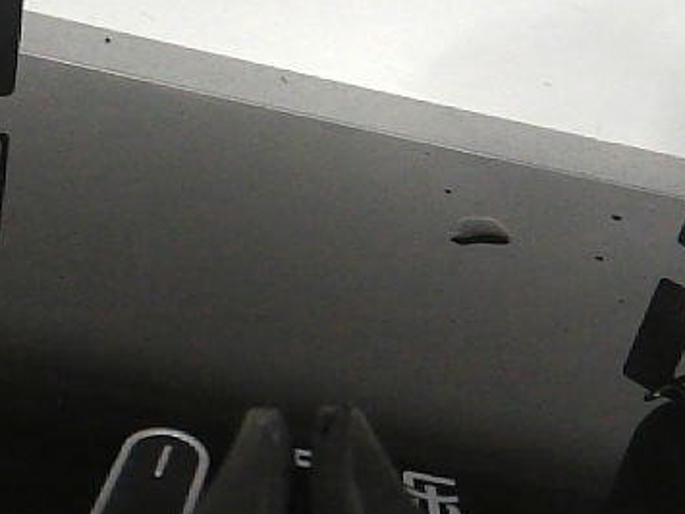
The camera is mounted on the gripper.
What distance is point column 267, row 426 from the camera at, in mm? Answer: 106
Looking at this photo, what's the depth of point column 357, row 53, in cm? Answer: 56.3
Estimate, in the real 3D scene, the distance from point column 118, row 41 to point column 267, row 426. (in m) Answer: 0.470
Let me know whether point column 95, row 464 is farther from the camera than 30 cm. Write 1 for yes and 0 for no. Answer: 0
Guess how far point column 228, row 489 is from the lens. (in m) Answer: 0.092
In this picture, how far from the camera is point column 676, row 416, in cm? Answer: 30.6
